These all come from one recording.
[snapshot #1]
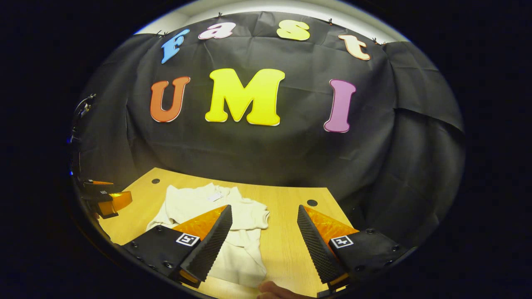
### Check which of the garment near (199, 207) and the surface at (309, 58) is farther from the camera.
The surface at (309, 58)

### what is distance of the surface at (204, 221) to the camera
9.8 cm

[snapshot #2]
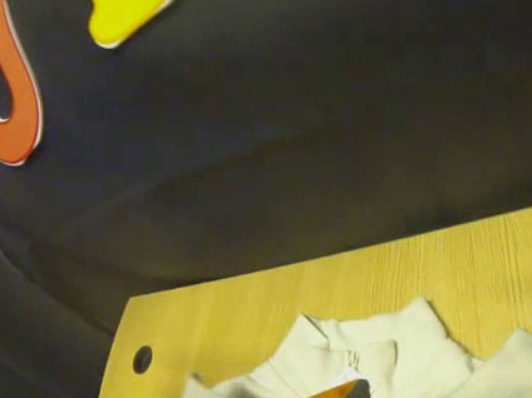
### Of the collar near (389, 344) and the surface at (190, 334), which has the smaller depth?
The collar near (389, 344)

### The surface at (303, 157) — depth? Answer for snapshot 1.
72.6 cm

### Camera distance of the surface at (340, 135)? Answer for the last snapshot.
37.5 cm

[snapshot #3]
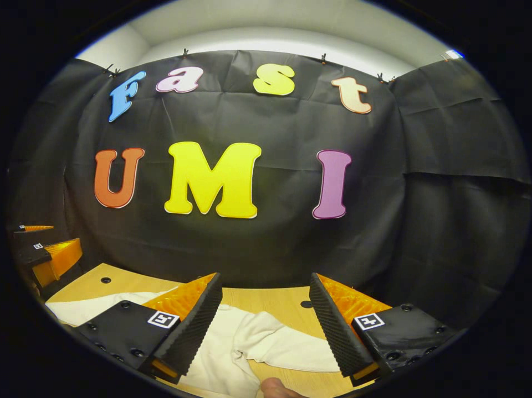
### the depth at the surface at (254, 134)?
73.5 cm

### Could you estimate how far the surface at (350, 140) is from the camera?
77.6 cm

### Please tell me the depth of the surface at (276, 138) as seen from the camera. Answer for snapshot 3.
74.6 cm

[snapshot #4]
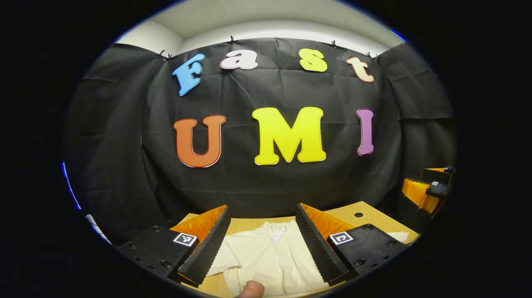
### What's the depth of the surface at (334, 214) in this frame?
57.7 cm

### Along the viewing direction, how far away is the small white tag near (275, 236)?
46.9 cm

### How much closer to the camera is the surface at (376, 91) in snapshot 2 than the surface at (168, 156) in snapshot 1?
38.3 cm

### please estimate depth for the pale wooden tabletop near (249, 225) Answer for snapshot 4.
56.5 cm

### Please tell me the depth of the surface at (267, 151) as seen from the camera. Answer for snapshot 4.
60.0 cm

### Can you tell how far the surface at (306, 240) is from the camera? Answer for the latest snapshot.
9.2 cm

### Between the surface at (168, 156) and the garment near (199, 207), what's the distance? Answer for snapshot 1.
50.7 cm

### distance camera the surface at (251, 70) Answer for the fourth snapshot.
60.1 cm

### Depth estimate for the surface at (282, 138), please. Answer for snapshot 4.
59.4 cm

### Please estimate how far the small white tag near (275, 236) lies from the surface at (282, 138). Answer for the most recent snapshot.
50.5 cm

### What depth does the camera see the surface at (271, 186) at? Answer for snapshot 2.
44.4 cm

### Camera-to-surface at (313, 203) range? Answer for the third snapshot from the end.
44.7 cm

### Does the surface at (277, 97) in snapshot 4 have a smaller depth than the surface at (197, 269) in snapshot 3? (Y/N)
Y

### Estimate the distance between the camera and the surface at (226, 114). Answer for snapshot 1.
64.3 cm

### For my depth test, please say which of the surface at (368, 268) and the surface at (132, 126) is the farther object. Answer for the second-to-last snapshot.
The surface at (368, 268)

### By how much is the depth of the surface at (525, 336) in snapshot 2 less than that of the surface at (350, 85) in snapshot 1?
31.5 cm

